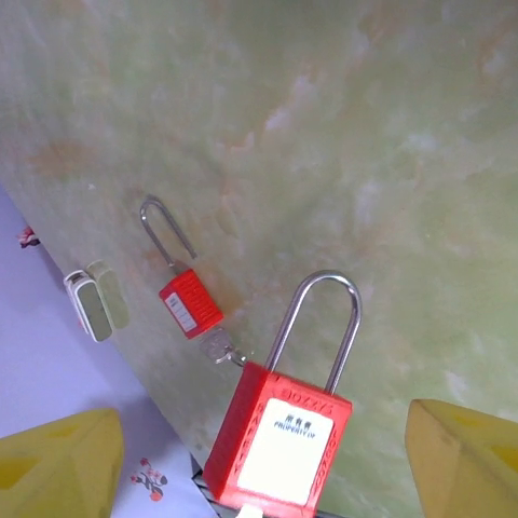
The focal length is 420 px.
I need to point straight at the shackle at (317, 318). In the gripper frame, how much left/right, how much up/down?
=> right by 33 millimeters / down by 57 millimeters
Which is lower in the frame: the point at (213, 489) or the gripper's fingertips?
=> the point at (213, 489)
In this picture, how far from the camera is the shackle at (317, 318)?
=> 237 millimeters
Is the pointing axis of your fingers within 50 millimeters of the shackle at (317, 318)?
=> no
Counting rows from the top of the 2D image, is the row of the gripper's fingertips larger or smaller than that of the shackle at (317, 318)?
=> larger
